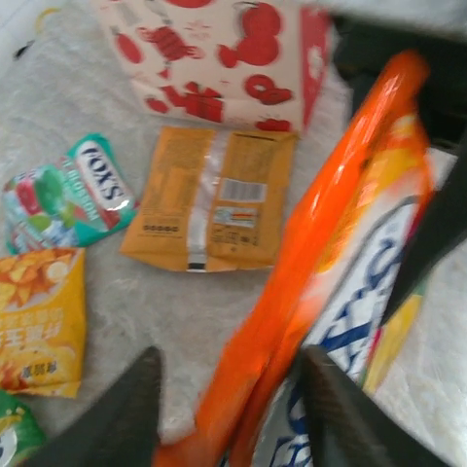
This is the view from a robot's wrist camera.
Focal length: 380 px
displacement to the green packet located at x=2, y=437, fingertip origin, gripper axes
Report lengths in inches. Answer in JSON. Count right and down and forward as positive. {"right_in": -7.4, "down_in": 8.6, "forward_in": 5.1}
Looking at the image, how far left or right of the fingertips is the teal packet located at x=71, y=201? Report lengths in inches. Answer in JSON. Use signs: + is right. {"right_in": -6.6}
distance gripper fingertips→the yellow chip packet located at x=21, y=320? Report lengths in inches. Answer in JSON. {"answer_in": 13.2}
